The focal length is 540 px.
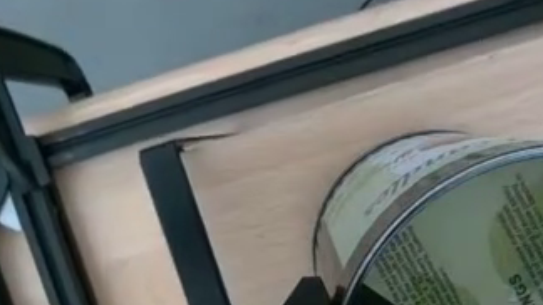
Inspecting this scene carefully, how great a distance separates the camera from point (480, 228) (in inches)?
4.88

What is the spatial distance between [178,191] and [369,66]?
6.81 inches

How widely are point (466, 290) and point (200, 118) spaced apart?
213mm

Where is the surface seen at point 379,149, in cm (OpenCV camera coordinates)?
(3.3, 0.0, 16.4)

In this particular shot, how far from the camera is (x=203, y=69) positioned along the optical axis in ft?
1.039

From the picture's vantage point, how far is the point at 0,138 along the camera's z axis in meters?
0.293

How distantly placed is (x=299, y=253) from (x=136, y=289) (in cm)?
19.3

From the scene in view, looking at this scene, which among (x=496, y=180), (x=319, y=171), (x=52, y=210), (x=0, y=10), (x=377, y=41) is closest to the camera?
(x=496, y=180)

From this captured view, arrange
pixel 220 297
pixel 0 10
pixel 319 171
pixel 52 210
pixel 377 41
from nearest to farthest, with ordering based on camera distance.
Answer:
1. pixel 220 297
2. pixel 319 171
3. pixel 377 41
4. pixel 52 210
5. pixel 0 10

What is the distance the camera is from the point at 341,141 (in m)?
0.173

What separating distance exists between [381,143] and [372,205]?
2.16 inches

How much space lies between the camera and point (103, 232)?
1.101 feet

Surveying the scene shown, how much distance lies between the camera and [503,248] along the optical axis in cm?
12.5

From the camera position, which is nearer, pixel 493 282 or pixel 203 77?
pixel 493 282

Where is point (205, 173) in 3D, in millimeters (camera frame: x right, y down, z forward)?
(-22, 7, 178)

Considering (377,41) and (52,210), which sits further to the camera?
(52,210)

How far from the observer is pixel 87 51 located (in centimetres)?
114.2

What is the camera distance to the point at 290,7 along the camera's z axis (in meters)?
1.092

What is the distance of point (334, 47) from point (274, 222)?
0.146 m

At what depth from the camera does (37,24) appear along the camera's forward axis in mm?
1150

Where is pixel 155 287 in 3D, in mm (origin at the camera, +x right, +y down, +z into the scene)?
(-73, 85, 335)

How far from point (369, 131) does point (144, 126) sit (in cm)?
18.1

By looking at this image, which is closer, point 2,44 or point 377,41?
point 377,41
